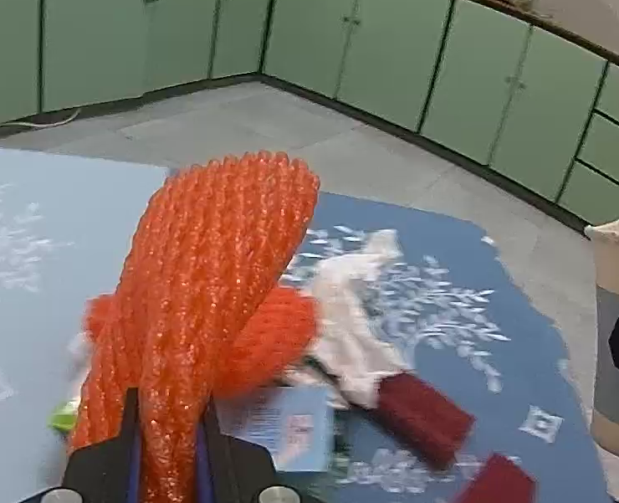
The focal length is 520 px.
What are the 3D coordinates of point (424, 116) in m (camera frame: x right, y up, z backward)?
(0.551, 0.606, -2.274)

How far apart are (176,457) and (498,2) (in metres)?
2.31

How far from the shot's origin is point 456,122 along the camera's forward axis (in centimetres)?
220.7

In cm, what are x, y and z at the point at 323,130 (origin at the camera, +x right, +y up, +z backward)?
(7.4, 52.4, -220.7)

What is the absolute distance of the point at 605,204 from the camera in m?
1.95

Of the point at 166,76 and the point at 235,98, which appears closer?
the point at 166,76

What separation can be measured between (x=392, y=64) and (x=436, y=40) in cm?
24.6

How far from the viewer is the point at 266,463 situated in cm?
8.9

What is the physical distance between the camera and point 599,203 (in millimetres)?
1969

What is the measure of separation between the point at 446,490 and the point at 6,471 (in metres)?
0.23

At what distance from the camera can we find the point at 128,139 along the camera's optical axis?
1.68m

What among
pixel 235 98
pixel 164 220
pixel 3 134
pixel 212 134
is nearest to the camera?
pixel 164 220

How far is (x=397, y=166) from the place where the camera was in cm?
206.5

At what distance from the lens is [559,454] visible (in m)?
0.29

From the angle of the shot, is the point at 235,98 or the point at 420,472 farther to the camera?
the point at 235,98

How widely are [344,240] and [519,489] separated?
0.821 ft

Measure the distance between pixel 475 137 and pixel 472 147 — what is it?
0.166 ft

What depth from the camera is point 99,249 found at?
1.121 feet

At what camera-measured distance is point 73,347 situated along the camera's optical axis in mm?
264

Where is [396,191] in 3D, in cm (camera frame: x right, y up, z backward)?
(32.4, 21.6, -184.8)

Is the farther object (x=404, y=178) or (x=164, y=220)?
(x=404, y=178)

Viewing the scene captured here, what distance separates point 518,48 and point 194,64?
1.43 m

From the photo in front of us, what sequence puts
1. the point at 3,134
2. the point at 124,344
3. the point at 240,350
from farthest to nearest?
the point at 3,134 > the point at 240,350 > the point at 124,344
